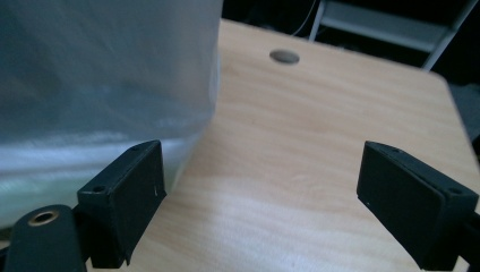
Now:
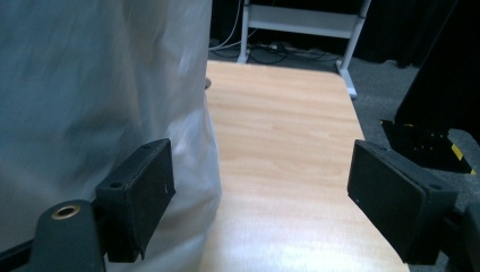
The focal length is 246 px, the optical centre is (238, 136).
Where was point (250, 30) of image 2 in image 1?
[321, 27]
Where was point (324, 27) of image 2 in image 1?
[404, 35]
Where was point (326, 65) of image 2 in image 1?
hidden
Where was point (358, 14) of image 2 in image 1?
[449, 25]
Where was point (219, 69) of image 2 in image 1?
[307, 49]
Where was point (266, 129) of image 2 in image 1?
[357, 113]
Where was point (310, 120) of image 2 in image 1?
[405, 114]
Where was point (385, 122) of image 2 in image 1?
hidden
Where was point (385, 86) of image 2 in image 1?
[462, 111]
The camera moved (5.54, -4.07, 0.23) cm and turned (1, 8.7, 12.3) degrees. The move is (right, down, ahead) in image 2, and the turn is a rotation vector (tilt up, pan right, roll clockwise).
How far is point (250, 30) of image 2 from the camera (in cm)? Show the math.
Same point in image 1: (321, 27)
Lens distortion: small
Corrected for the turn = (321, 27) rotated by (-1, -8.7, -12.3) degrees = (258, 25)
Shift in x = 258 - 250 = 8 px, too small to triangulate
Depth ~ 175.4 cm
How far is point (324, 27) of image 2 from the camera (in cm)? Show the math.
Same point in image 1: (404, 35)
Lens distortion: small
Corrected for the turn = (404, 35) rotated by (-1, -8.7, -12.3) degrees = (332, 21)
Shift in x = 332 - 324 = 8 px, too small to triangulate
Depth ~ 159.8 cm
